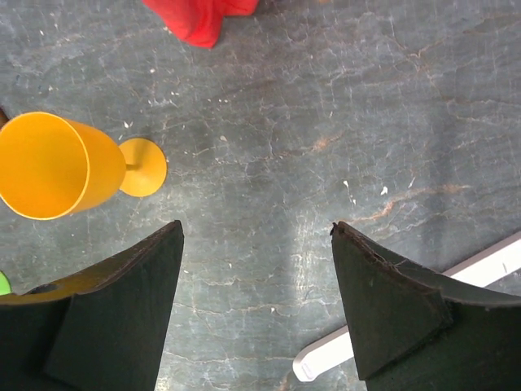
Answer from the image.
(1) To back away from the yellow cup near column 62, row 167, should the gripper move toward the left or right side of the image?
Solution: right
(2) If the yellow cup near column 62, row 167 is the target, which direction of camera turn would worsen the aim, right or left?
Solution: right
